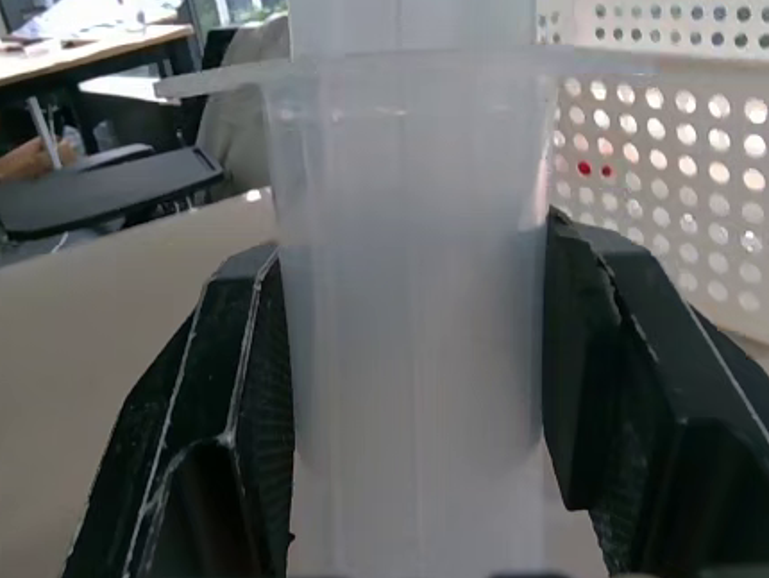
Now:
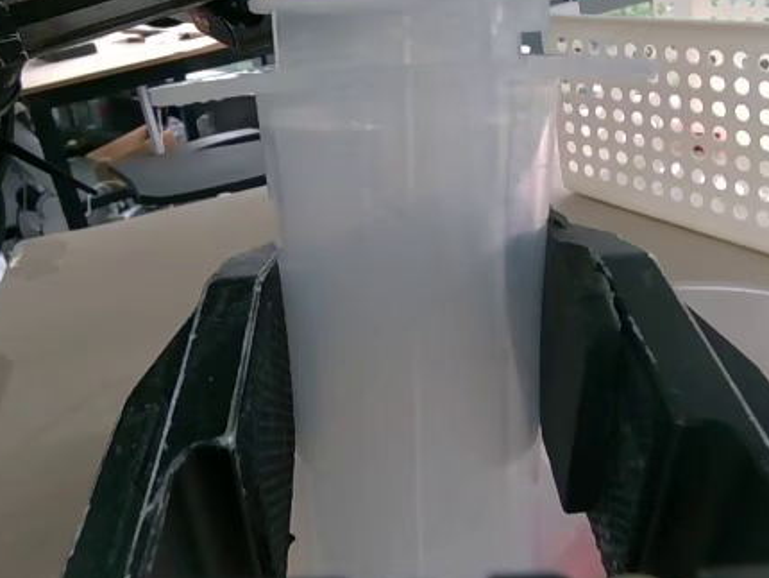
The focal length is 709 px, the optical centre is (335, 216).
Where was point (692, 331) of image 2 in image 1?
on the gripper
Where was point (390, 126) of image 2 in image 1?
moved
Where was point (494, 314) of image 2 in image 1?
moved
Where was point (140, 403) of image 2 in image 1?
on the gripper
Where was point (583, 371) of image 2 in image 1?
on the gripper
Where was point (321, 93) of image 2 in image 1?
moved
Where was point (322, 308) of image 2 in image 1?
moved
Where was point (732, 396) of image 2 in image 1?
on the gripper
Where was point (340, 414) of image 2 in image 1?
moved
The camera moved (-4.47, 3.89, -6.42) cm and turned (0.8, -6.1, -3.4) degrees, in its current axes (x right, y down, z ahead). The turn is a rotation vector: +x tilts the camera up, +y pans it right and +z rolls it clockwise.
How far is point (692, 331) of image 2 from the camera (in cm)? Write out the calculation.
Same point in image 1: it moves with the camera, so can't triangulate
Depth by eye ≈ 6.6 cm
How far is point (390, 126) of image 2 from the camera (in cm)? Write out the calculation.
Same point in image 1: it moved, so can't triangulate
Depth by eye ≈ 7.8 cm
